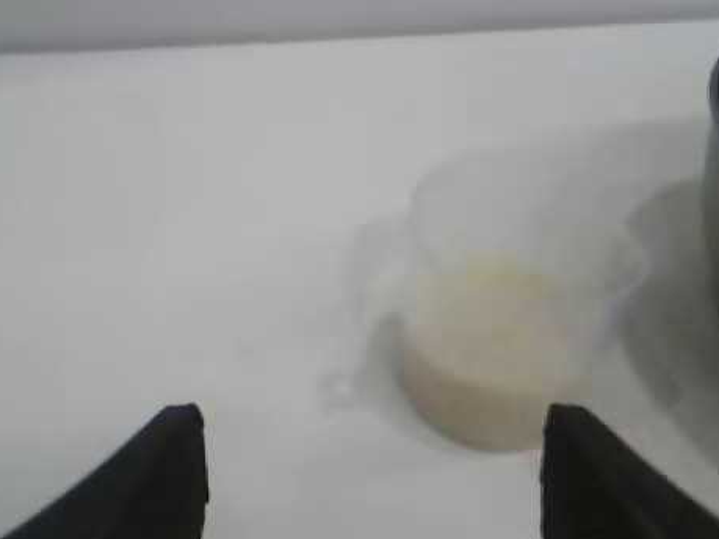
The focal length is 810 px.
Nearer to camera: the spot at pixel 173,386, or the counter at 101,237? spot at pixel 173,386
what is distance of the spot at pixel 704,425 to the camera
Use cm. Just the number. 27.4
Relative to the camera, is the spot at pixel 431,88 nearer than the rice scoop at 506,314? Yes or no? no
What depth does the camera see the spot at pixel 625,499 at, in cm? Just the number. 9.1
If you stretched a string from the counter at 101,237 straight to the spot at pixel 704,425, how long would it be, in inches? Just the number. 9.3
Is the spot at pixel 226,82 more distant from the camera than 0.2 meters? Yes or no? yes
